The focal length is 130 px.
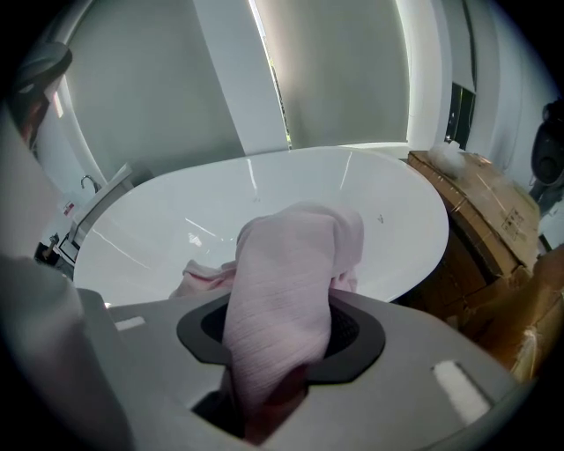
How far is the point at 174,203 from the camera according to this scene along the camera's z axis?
60.1cm

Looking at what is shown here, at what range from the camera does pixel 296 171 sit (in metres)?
0.533

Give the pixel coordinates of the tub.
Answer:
[397, 237]

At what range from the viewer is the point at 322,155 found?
1.602ft

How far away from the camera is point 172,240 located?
23.45 inches

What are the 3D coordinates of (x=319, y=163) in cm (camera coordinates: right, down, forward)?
(14.9, -23.2, 49.6)

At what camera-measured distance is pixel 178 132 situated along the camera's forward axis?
1.896ft

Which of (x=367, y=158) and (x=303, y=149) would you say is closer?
(x=367, y=158)

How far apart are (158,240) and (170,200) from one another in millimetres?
230

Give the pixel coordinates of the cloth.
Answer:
(291,255)

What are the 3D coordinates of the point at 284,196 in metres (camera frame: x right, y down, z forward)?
(0.009, -0.108, 0.574)

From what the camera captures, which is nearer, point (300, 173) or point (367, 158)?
point (367, 158)

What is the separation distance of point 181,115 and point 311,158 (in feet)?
2.486

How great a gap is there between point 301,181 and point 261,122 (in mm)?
303

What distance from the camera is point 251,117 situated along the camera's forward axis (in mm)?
458

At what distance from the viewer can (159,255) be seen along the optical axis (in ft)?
1.811

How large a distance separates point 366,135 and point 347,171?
414 millimetres

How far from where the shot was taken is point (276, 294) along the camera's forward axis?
6.6 centimetres

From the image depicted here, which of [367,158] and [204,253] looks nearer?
[367,158]
